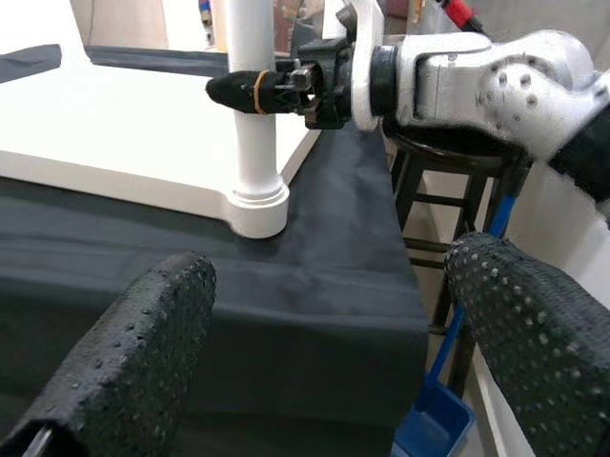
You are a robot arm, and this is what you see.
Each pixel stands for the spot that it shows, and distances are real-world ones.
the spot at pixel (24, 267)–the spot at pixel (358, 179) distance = 38 cm
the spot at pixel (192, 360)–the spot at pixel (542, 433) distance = 7 cm
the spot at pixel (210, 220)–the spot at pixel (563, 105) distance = 32 cm
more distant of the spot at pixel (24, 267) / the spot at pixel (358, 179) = the spot at pixel (358, 179)
